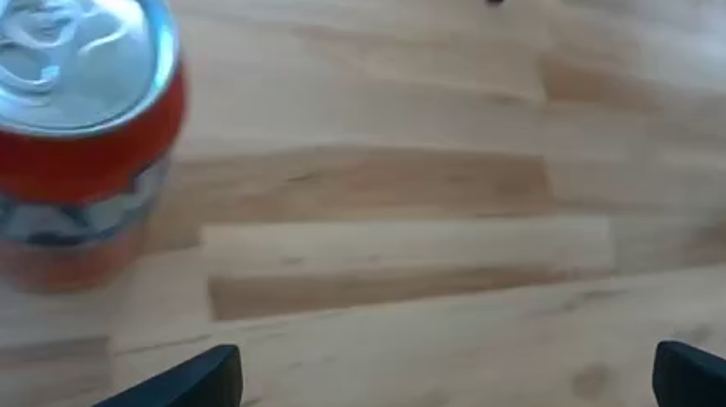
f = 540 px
Operator: Is the can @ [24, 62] within 50 mm of the gripper's line of approach?
Robot: nope
Operator: How far does the hand have to reach forward to get level with the can? A rough figure will do.
Robot: 24 mm forward.
